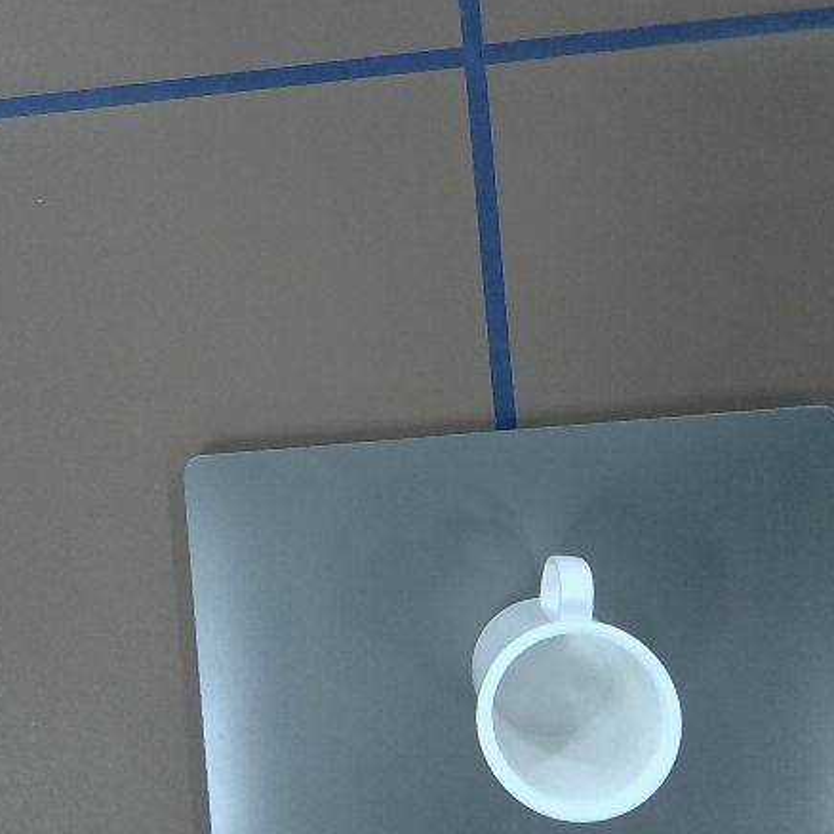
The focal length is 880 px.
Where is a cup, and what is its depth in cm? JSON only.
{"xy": [577, 732], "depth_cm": 39.2}
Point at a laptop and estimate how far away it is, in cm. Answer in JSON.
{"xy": [332, 680], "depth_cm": 42.1}
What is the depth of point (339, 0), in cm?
43.1
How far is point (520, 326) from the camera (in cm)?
42.3
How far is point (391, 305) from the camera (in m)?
0.429
